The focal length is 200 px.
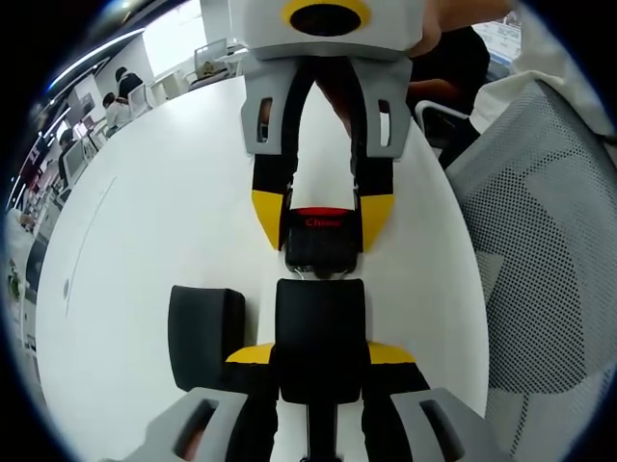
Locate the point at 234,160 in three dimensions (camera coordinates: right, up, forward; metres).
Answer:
(-0.097, 0.100, 0.206)

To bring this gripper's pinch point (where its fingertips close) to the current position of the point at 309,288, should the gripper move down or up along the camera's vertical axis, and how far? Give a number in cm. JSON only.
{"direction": "up", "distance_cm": 3.7}

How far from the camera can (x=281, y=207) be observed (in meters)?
0.124

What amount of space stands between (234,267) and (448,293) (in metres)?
0.169

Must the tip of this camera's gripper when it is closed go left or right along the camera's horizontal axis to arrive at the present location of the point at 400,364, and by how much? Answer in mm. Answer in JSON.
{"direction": "right", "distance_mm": 33}

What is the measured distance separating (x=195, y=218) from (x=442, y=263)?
8.89 inches

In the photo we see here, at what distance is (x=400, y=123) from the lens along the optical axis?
3.67 inches

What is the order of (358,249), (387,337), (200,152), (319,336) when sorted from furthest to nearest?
(200,152), (358,249), (387,337), (319,336)

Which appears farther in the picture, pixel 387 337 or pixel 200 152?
pixel 200 152

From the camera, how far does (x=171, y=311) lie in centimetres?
9.9

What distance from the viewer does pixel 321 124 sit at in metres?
0.236

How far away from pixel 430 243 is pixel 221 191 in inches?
7.96

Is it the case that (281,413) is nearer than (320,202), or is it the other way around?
(281,413)

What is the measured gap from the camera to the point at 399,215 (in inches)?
6.61

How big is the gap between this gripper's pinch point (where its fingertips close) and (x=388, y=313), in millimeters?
49

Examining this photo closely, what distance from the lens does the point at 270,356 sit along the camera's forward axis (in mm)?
86

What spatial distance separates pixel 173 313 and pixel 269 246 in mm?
87

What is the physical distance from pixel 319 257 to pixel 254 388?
85 mm

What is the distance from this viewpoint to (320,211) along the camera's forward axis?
0.135 meters

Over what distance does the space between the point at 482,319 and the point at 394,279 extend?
91mm

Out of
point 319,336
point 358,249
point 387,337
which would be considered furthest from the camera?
point 358,249

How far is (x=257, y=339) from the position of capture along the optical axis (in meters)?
0.123

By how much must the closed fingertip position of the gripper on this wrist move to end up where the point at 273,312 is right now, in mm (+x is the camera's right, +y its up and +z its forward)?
(-35, 14, 17)

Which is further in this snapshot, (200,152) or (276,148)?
(200,152)

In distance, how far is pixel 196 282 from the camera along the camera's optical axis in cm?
14.1

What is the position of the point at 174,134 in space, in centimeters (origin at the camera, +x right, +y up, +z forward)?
(-26.8, 20.8, 26.4)

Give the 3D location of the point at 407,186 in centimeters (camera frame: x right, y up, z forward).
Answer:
(8.8, 6.0, 18.4)
